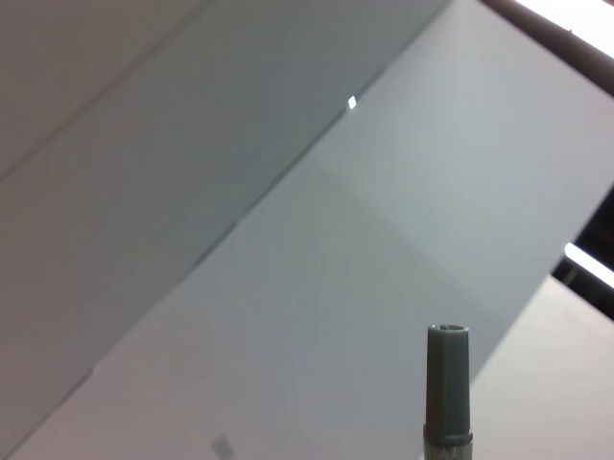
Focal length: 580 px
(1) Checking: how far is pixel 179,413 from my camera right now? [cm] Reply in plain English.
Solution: In camera coordinates, pixel 179,413 has a depth of 78.0 centimetres.
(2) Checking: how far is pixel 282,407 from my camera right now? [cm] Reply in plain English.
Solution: In camera coordinates, pixel 282,407 has a depth of 78.7 centimetres.
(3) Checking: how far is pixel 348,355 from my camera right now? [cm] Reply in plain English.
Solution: In camera coordinates, pixel 348,355 has a depth of 82.1 centimetres.
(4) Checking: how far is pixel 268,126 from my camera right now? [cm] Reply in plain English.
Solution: In camera coordinates, pixel 268,126 has a depth of 72.6 centimetres.
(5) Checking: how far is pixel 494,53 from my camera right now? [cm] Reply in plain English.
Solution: In camera coordinates, pixel 494,53 has a depth of 104.2 centimetres.
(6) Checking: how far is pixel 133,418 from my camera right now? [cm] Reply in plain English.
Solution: In camera coordinates, pixel 133,418 has a depth of 77.6 centimetres.
